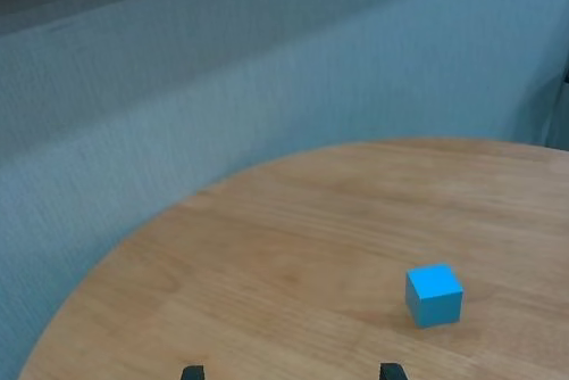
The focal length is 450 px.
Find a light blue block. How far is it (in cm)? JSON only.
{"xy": [434, 290], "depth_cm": 30.6}
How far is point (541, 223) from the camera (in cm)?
38.3
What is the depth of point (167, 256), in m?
0.442
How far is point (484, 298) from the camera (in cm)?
33.0
